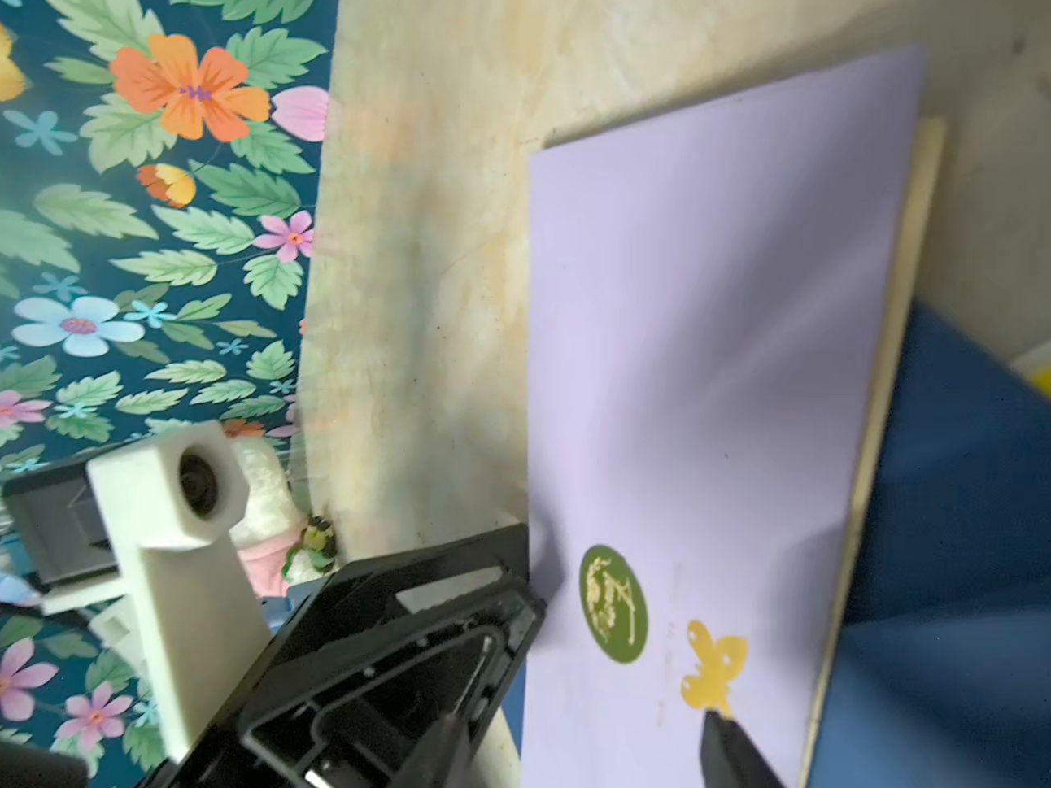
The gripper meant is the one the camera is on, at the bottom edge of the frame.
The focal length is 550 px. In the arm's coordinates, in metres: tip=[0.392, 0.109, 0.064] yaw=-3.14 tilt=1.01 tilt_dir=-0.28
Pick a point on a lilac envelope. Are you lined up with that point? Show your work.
Lilac envelope: at (708, 344)
Going straight down, the gripper lands at: (759, 654)
Error right in the picture ≈ -0.018 m
Error up in the picture ≈ 0.063 m
Picture right, in the arm's axes = (cos(yaw), sin(yaw)) = (cos(-3.14), sin(-3.14)) = (-1.000, -0.002)
Picture up, in the arm's axes = (-sin(yaw), cos(yaw)) = (0.002, -1.000)
Move = error right · picture right + error up · picture up = -0.018 · (-1.000, -0.002) + 0.063 · (0.002, -1.000) = (0.018, -0.063) m
Goal = tip + move = (0.392, 0.109) + (0.018, -0.063) = (0.410, 0.046) m
Distance to move = √(0.018² + (-0.063)²) = 0.066 m
Lined up (within 0.02 m)? 0.066 ≥ 0.02, so no
